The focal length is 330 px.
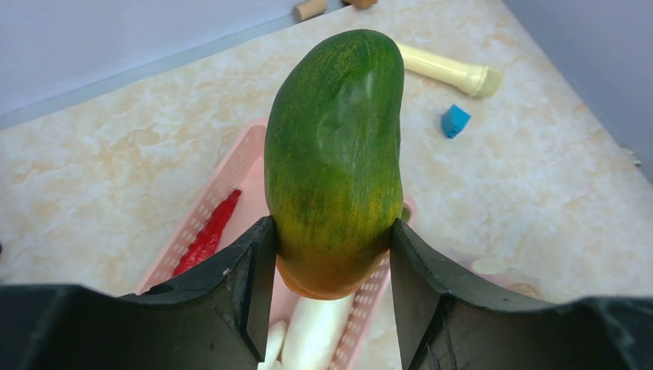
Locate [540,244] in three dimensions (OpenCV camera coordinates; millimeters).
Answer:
(296, 85, 469)

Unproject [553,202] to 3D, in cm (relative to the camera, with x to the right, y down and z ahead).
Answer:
(33.1, 2.6, 49.3)

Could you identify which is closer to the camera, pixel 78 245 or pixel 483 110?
pixel 78 245

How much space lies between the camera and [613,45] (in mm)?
541

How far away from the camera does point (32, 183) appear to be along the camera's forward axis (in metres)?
0.387

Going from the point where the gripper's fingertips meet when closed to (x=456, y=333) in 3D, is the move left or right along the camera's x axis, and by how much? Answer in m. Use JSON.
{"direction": "right", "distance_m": 0.025}

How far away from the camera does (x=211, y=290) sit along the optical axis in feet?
0.235

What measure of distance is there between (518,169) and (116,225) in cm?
55.2

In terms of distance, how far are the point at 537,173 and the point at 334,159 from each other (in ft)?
1.624

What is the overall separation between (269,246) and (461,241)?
15.13 inches

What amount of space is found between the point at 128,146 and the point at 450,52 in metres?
0.503

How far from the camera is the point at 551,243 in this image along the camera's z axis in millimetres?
472

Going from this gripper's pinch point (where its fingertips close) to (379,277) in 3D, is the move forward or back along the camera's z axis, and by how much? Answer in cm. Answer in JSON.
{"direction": "forward", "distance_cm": 21.5}

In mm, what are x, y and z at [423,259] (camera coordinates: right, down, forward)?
(26, 22, 96)

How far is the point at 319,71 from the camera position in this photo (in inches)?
4.77

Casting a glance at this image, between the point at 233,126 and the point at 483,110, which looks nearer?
the point at 233,126

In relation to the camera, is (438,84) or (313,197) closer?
(313,197)

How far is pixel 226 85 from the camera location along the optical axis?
464 mm

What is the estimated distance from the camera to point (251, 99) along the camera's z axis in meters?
0.465

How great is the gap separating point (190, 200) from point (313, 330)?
0.215 m

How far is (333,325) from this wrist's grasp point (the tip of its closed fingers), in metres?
0.231

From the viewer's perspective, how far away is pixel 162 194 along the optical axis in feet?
1.335

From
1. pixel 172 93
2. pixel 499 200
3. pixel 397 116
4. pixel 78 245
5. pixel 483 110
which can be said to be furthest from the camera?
pixel 483 110

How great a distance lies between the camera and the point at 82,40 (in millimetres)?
387

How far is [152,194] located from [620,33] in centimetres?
73.5

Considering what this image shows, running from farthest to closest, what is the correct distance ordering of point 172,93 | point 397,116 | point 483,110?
1. point 483,110
2. point 172,93
3. point 397,116

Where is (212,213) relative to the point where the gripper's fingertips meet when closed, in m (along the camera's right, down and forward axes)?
(-0.134, 0.012, 0.223)
